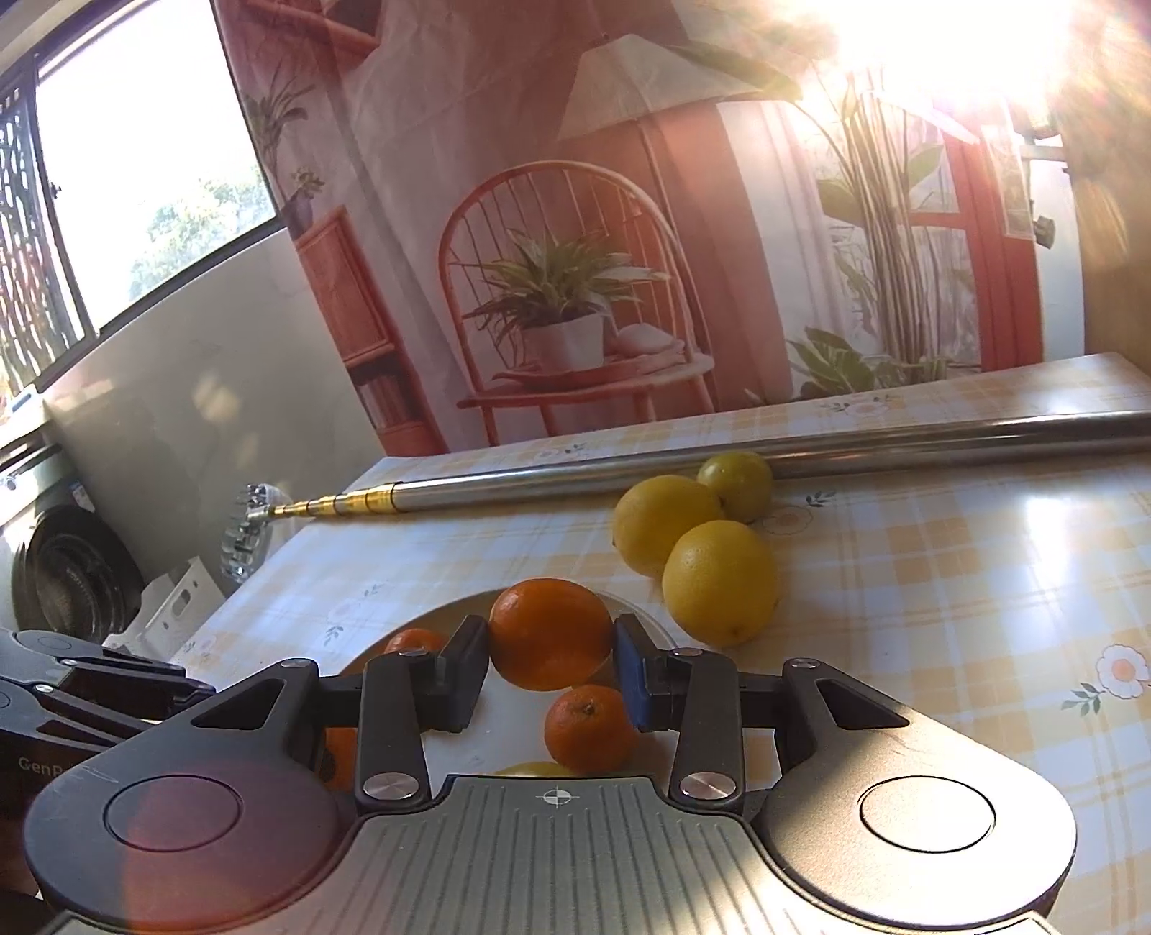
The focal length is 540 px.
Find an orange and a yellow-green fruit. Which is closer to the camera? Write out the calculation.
Orange: pixel (549, 628), depth ≈ 14.1 cm
Yellow-green fruit: pixel (721, 576), depth ≈ 21.6 cm
Depths: 14.1 < 21.6
Closer to the camera: orange
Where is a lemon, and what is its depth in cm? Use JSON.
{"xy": [741, 478], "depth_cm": 29.5}
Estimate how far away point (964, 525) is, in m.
0.230
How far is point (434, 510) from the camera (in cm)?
48.7
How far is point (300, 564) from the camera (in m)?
0.490
